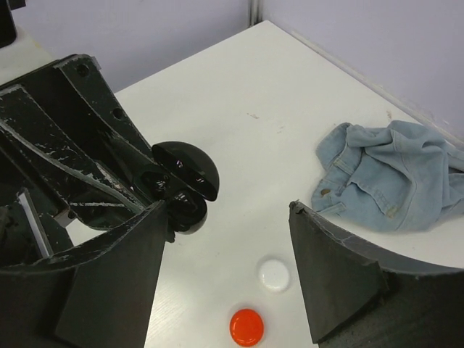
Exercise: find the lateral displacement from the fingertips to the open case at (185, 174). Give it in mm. About 24 mm left.
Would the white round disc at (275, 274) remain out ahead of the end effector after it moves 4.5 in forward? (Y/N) N
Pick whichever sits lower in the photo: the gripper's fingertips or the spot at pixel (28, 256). In the photo, the spot at pixel (28, 256) appears lower than the gripper's fingertips.
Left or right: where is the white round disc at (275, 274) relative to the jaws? The answer is right.
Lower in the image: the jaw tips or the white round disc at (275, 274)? In the image, the white round disc at (275, 274) appears lower than the jaw tips.
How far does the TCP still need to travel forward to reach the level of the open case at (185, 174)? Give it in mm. 17 mm along the approach axis.
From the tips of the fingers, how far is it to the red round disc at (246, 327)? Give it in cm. approx 32.0 cm
